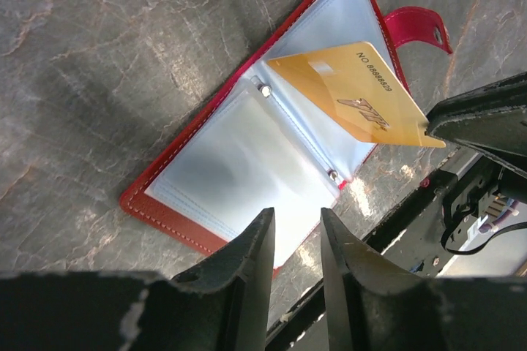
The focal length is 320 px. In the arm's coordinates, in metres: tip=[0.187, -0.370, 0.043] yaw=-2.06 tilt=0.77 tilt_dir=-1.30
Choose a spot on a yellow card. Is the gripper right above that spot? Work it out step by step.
Yellow card: at (342, 76)
Where the gripper would land: (268, 195)
Offset right in the image ≈ 0.019 m
Offset up in the image ≈ 0.062 m
Image right, in the arm's axes = (cos(yaw), sin(yaw)) = (cos(-2.06), sin(-2.06)) = (-0.470, -0.883)
Image up, in the arm's axes = (-sin(yaw), cos(yaw)) = (0.883, -0.470)
Move = offset right * image right + offset up * image up = 0.019 * (-0.470, -0.883) + 0.062 * (0.883, -0.470) = (0.046, -0.046) m
Goal = tip + move = (0.187, -0.370) + (0.046, -0.046) = (0.233, -0.416) m
Length of the move = sqrt(0.046^2 + (-0.046)^2) = 0.065 m
Lined up (within 0.02 m)? 0.065 >= 0.02, so no
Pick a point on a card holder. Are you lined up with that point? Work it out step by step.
Card holder: at (252, 159)
Where the gripper would land: (268, 195)
Offset right in the image ≈ -0.010 m
Offset up in the image ≈ 0.022 m
Image right, in the arm's axes = (cos(yaw), sin(yaw)) = (cos(-2.06), sin(-2.06)) = (-0.470, -0.883)
Image up, in the arm's axes = (-sin(yaw), cos(yaw)) = (0.883, -0.470)
Move = offset right * image right + offset up * image up = -0.010 * (-0.470, -0.883) + 0.022 * (0.883, -0.470) = (0.024, -0.002) m
Goal = tip + move = (0.187, -0.370) + (0.024, -0.002) = (0.211, -0.372) m
Length of the move = sqrt(0.024^2 + (-0.002)^2) = 0.024 m
Lined up (within 0.02 m)? 0.024 >= 0.02, so no
